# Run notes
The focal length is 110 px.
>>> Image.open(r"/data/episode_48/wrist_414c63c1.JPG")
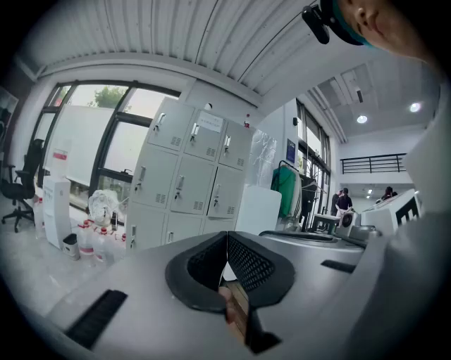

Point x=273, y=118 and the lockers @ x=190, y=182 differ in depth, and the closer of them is the lockers @ x=190, y=182.
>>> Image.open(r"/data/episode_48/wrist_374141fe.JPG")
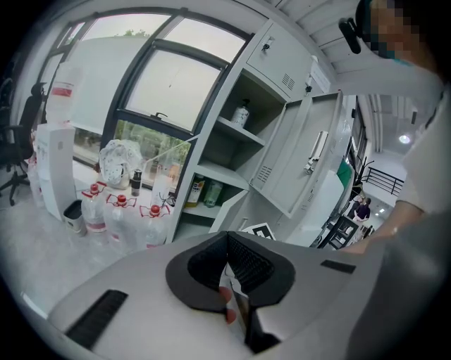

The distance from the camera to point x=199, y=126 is 36 inches.
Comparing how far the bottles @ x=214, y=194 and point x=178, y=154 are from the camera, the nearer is the bottles @ x=214, y=194.
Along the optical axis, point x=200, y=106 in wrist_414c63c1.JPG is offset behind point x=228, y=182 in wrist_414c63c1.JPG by 13 inches.
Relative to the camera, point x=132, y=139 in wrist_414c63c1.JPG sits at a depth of 45 inches.
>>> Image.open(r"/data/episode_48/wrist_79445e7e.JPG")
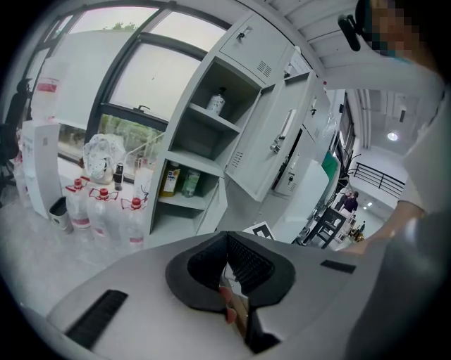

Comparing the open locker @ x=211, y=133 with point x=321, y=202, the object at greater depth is point x=321, y=202.
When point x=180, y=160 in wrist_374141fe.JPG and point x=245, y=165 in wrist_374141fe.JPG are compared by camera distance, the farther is point x=180, y=160 in wrist_374141fe.JPG.
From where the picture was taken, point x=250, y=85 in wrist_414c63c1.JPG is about 55 inches away.
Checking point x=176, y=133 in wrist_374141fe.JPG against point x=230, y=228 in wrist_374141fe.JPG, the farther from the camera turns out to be point x=176, y=133 in wrist_374141fe.JPG.
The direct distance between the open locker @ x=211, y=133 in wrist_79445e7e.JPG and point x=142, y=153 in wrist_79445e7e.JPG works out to 30 inches.
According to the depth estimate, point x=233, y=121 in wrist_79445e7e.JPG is 24 inches from the camera.
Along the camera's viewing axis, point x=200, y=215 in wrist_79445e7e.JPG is 24 inches out.
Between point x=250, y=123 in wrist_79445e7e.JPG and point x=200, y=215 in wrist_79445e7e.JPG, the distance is 22 inches.
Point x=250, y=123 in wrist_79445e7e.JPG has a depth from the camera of 16 inches.
